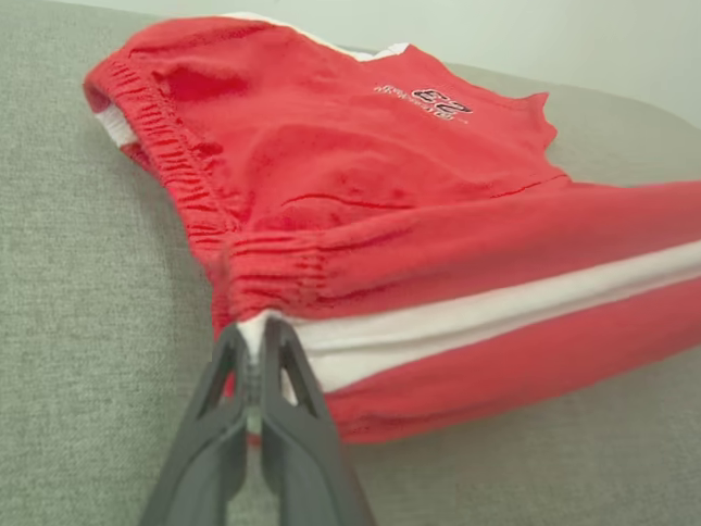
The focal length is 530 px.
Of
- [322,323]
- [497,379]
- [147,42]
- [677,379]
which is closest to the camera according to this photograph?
[322,323]

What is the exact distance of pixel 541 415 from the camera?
0.703 ft

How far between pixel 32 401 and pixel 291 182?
120 millimetres

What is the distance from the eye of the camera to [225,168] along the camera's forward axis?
0.205 meters

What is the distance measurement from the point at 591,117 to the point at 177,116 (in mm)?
397

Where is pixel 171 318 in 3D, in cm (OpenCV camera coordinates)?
(-6.1, 1.9, 17.4)

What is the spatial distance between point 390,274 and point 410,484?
73mm

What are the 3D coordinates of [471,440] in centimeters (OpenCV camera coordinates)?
(4.2, 6.3, 19.2)

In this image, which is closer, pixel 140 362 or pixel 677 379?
pixel 140 362

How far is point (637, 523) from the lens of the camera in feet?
0.644

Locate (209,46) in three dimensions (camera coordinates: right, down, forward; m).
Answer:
(-0.066, -0.102, 0.253)

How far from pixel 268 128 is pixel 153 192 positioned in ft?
0.178

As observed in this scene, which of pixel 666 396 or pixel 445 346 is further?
pixel 666 396

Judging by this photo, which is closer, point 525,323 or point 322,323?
point 322,323

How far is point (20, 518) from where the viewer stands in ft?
0.384

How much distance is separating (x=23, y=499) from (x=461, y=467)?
138 millimetres

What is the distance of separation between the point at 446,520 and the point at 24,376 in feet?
0.453

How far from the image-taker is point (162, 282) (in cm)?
18.3

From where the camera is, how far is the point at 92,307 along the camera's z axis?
166mm

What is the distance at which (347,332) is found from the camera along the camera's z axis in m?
0.136

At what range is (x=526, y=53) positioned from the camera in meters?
0.830

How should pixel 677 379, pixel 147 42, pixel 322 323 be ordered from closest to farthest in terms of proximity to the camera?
pixel 322 323 < pixel 147 42 < pixel 677 379

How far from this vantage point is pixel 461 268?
15.8 centimetres
